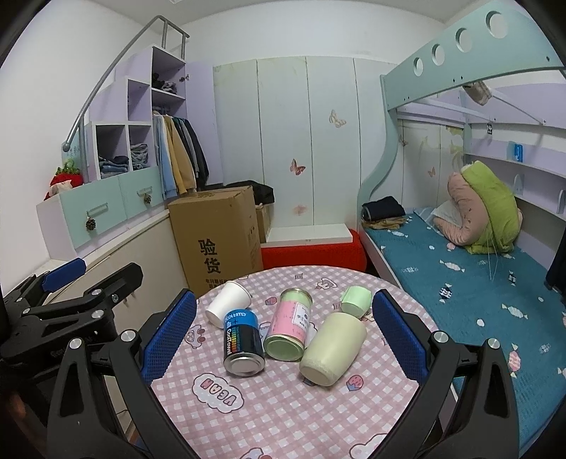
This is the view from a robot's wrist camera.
### What's the z-distance of the cup at pixel x=228, y=304 from the camera?
41.4 centimeters.

### which one is more distant the point at x=227, y=167 or the point at x=128, y=129
The point at x=227, y=167.

### depth from camera for the point at x=261, y=258
150.9 centimeters.

